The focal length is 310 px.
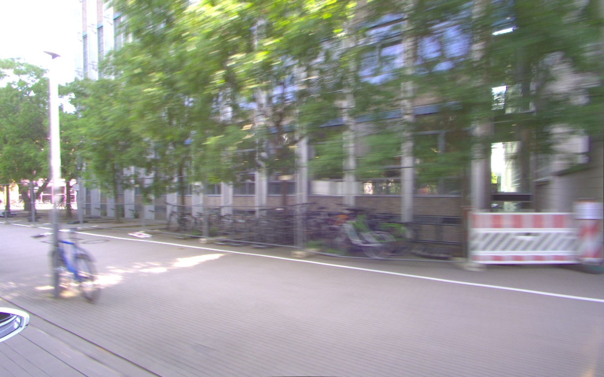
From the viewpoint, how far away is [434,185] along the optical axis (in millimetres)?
4885

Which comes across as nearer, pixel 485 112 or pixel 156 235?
pixel 485 112

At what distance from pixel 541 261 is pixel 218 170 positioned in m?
6.55

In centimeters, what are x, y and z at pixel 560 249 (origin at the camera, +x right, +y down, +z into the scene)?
(728, 151, 871)

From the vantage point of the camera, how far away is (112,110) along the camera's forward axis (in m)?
6.29

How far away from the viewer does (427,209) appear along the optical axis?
1322 centimetres

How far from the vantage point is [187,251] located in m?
7.73

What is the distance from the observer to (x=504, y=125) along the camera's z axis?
722 cm

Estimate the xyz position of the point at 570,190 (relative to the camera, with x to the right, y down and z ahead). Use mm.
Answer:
(7439, -106, 8574)

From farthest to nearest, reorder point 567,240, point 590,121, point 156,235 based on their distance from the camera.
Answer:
point 156,235 > point 567,240 > point 590,121

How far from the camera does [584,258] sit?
232 inches

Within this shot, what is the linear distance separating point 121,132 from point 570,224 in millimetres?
11935

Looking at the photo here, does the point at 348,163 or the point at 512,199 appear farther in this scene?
the point at 512,199

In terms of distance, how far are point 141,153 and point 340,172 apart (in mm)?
7955

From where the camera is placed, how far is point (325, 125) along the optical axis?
19.0ft

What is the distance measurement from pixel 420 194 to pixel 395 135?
30.1 feet

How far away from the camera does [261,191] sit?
17.6 m

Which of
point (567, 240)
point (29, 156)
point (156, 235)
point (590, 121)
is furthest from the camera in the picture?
point (29, 156)

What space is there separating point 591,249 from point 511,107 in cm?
335

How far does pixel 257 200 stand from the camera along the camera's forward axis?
1734cm

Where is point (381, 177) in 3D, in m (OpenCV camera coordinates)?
(1.18, -0.24, 4.58)

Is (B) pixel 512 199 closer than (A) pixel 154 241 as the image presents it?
No

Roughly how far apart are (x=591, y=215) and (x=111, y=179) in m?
12.8
